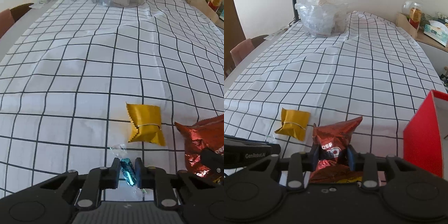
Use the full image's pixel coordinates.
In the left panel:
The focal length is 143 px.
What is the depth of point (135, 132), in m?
0.17
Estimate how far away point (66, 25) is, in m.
0.27
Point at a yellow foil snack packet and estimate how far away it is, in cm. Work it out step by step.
Location: (145, 124)
Edge pixels: (144, 104), (147, 142)
Span in the image = √((147 - 144)² + (142 - 104)²) = 38 px
True span ≈ 4.8 cm
Depth = focal length × true span / span in the image = 143 × 4.8 / 38 = 18.1 cm
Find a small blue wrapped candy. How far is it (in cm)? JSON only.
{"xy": [128, 171], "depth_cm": 14.5}
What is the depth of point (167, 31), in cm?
29.1
